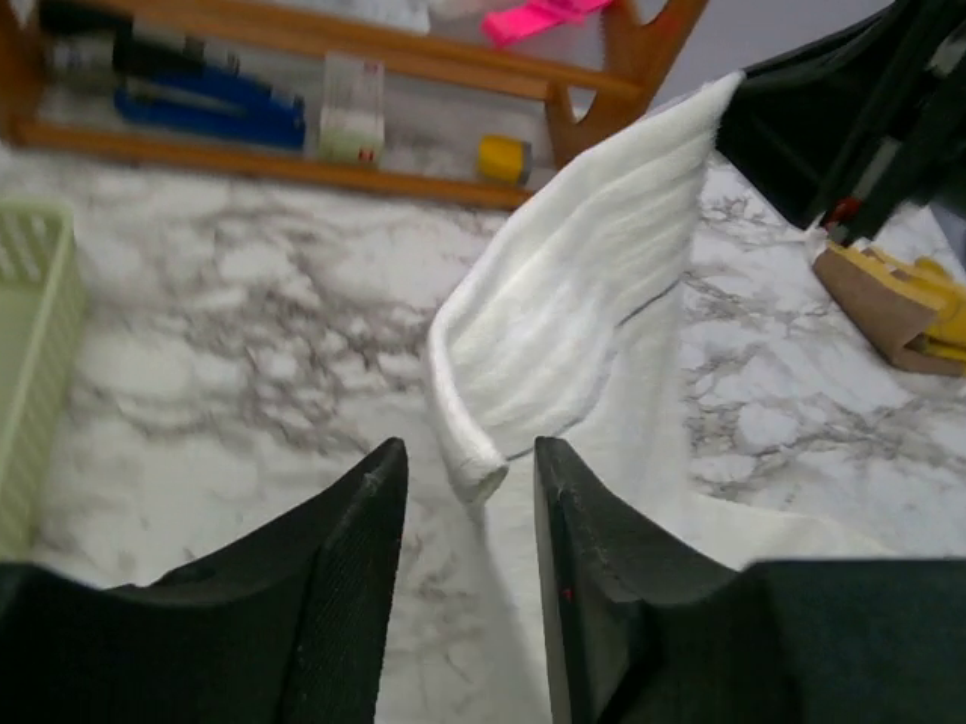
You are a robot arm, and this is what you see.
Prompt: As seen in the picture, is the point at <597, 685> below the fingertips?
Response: yes

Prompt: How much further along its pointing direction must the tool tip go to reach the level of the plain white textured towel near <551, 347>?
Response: about 7.7 centimeters

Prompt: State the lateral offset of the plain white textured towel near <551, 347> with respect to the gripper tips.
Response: right 2.6 centimeters

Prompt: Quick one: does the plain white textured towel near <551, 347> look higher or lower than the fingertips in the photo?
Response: higher

